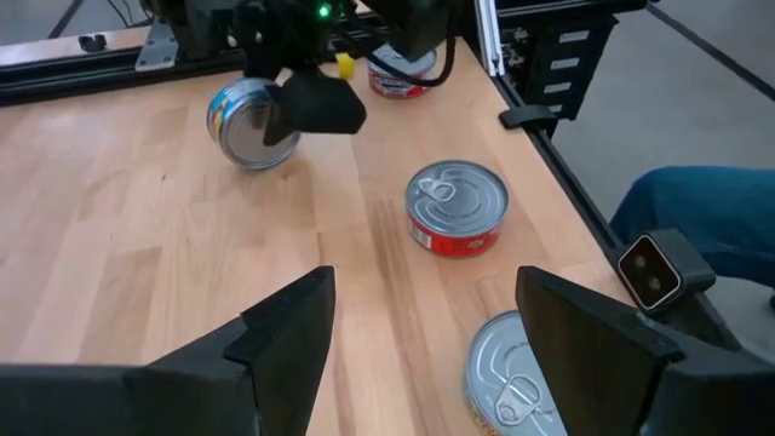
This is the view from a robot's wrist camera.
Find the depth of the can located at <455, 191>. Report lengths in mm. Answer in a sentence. The z-distance from the camera to the can located at <455, 191> is 333 millimeters.
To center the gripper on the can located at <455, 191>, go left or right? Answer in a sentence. To line up with the can located at <455, 191>, the gripper must shift right.
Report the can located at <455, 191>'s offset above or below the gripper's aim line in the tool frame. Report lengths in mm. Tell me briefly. The gripper should go 34 millimeters down.
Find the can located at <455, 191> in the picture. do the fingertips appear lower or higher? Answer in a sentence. In the picture, the fingertips appear lower than the can located at <455, 191>.
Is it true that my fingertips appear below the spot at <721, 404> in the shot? No.
